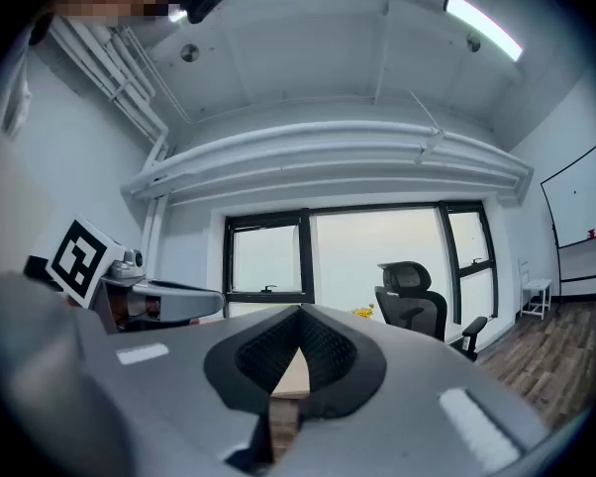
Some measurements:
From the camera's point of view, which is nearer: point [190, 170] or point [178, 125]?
Point [190, 170] is the nearer one.
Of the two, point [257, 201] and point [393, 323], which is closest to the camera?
Point [393, 323], by the look of it.
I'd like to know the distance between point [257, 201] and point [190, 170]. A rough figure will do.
Straight line: 0.7 metres.
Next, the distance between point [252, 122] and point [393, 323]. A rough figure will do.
roughly 2.3 metres
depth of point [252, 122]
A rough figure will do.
The depth is 1.4 metres.
